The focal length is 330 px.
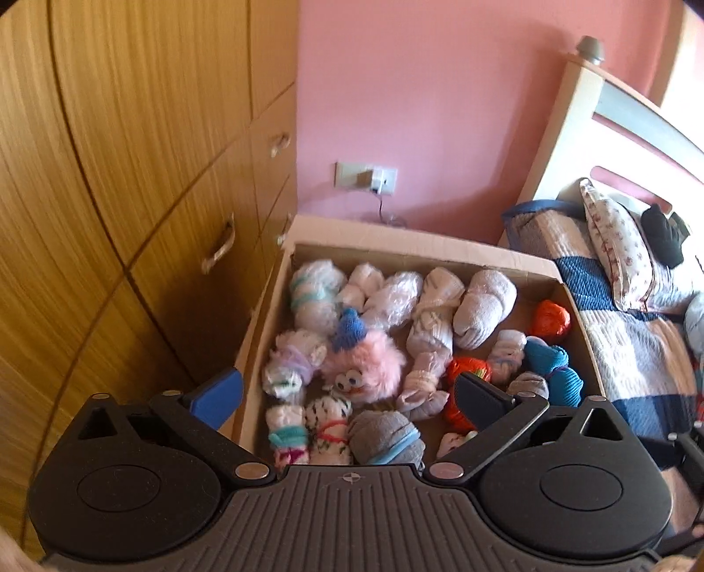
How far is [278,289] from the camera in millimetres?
302

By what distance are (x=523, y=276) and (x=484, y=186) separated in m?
0.65

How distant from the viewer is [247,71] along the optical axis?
39.0 cm

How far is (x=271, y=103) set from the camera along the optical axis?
0.54m

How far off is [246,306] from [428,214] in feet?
2.07

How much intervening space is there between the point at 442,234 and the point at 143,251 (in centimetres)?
92.2

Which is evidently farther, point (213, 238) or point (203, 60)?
point (213, 238)

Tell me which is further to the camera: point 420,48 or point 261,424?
point 420,48

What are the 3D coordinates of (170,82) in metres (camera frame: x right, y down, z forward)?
(-0.175, -0.212, 0.232)

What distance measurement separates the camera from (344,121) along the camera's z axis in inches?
30.22

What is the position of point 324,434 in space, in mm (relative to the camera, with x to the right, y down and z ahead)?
(-21, 99, 235)

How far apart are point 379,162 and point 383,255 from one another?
61.8cm

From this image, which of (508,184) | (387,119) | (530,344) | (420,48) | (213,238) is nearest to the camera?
(530,344)

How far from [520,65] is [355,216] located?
2.185 feet

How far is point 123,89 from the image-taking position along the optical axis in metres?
0.17

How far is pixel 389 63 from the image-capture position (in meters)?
0.64

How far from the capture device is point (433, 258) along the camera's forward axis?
0.34 m

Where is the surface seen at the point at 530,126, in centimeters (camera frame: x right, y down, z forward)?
(48.1, -47.3, 70.5)

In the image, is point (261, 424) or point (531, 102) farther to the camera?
point (531, 102)

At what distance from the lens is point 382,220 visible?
1.01m

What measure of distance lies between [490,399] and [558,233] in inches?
31.04

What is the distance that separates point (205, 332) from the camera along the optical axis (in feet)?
1.45

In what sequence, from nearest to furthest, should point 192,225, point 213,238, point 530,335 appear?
point 530,335, point 192,225, point 213,238
